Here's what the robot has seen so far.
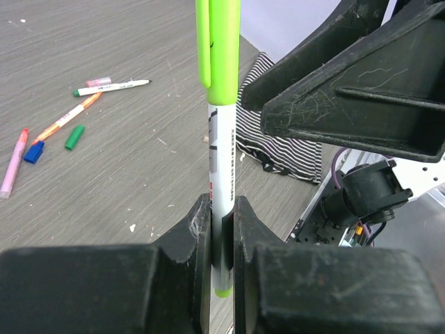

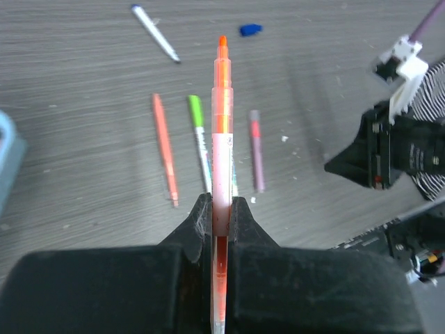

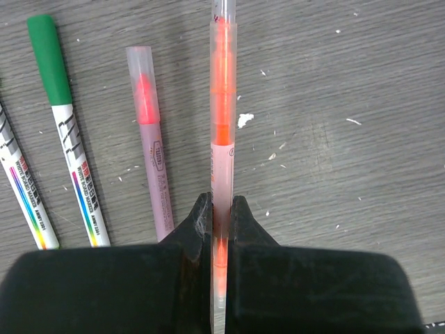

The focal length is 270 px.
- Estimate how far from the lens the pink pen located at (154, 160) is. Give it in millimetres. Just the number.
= 152
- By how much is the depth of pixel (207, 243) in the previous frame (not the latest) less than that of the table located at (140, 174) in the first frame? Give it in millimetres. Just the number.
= 337
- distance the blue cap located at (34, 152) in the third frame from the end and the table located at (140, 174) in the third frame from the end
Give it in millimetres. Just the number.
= 144
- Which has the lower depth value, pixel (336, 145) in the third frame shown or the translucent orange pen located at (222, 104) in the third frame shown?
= translucent orange pen located at (222, 104) in the third frame shown
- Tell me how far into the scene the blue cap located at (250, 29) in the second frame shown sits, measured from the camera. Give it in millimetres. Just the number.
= 388
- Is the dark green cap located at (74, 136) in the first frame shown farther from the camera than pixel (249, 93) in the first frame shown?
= Yes
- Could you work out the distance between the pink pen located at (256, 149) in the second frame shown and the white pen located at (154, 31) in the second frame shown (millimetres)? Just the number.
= 203
